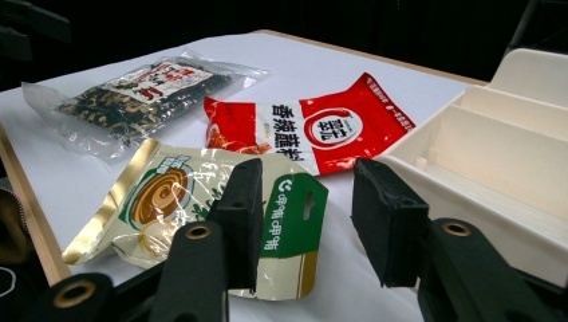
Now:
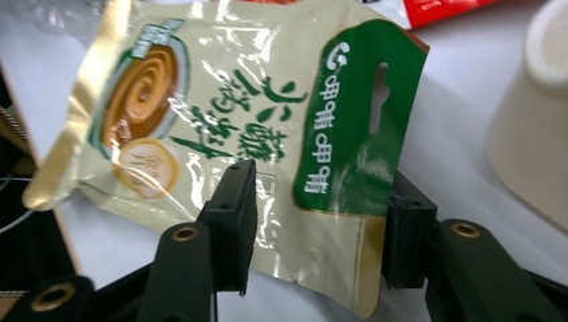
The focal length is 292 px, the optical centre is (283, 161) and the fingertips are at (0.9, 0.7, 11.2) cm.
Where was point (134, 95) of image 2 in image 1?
[157, 194]
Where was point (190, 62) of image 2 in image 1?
[195, 179]
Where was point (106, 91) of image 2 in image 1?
[136, 190]
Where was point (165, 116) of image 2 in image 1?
[177, 207]
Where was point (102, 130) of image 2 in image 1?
[132, 212]
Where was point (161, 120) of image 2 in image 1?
[174, 209]
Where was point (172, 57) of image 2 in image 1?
[184, 175]
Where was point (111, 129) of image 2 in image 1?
[139, 212]
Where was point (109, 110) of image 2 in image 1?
[137, 201]
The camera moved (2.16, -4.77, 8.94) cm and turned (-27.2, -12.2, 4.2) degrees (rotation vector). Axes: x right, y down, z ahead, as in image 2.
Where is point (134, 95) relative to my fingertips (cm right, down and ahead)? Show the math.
Match in image 1: (157, 194)
Lens distortion: small
Without the rotation = (157, 194) rotated by (27.2, 12.2, -4.2) degrees = (219, 60)
Disparity in x = 219 - 134 = 85 px
Pixels from centre = 219 - 283 = -64 px
Depth = (focal length * move right - pixels from centre * move ahead) / disparity = (292 * 2.16 - (-64) * 8.94) / 85 = (630.72 - (-572.16)) / 85 = 1202.88 / 85 = 14.2 cm
Right of the camera = (x - centre x) * depth / focal length = (134 - 283) * 14.2 / 292 = -7.2 cm
Down from the camera = (y - centre y) * depth / focal length = (95 - 161) * 14.2 / 292 = -3.2 cm
Offset = (right, down, depth) - fingertips = (-7.2, -3.2, 14.2) - (0.9, 0.7, 11.2) = (-8.1, -3.9, 3.0) cm
If I closed now, would that point be between the fingertips? no
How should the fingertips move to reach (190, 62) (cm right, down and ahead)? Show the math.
Match in image 1: (195, 179)
Lens distortion: small
Without the rotation = (195, 179) rotated by (27.2, 12.2, -4.2) degrees = (253, 40)
Disparity in x = 253 - 190 = 63 px
Pixels from centre = 253 - 283 = -30 px
Depth = (focal length * move right - pixels from centre * move ahead) / disparity = (292 * 2.16 - (-30) * 8.94) / 63 = (630.72 - (-268.2)) / 63 = 898.92 / 63 = 14.3 cm
Right of the camera = (x - centre x) * depth / focal length = (190 - 283) * 14.3 / 292 = -4.6 cm
Down from the camera = (y - centre y) * depth / focal length = (62 - 161) * 14.3 / 292 = -4.8 cm
Offset = (right, down, depth) - fingertips = (-4.6, -4.8, 14.3) - (0.9, 0.7, 11.2) = (-5.5, -5.5, 3.1) cm
If I closed now, would that point be between the fingertips? no
